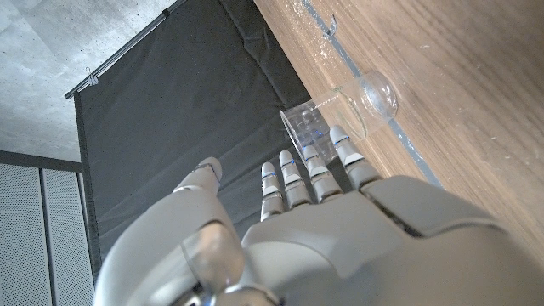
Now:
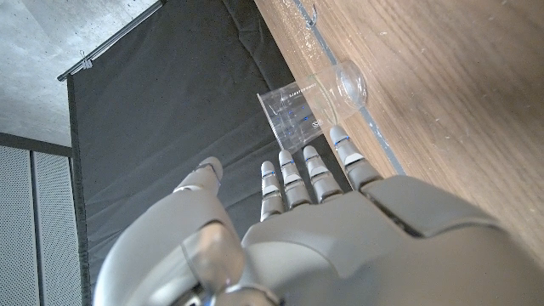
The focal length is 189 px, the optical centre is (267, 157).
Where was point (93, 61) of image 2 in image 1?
[99, 77]
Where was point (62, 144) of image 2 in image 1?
[70, 159]
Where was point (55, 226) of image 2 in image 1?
[66, 243]
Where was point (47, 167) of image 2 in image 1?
[56, 184]
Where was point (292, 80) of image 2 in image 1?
[302, 87]
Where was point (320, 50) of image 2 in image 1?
[339, 59]
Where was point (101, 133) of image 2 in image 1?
[110, 148]
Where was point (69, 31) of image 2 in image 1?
[74, 48]
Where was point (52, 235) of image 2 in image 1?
[64, 253]
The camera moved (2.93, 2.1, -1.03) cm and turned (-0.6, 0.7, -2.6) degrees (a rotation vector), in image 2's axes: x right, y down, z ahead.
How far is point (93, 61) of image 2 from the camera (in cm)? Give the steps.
In image 1: (99, 77)
Lens distortion: small, but non-square pixels can throw off triangulation
Depth ≈ 87.6 cm
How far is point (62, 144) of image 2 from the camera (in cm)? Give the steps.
In image 1: (70, 159)
Lens distortion: small
With the camera's turn undone = (70, 159) rotated by (0.6, -0.7, 2.6) degrees = (65, 148)
Parallax in y = 148 - 144 = 4 px, too small to triangulate
Depth ≈ 135.3 cm
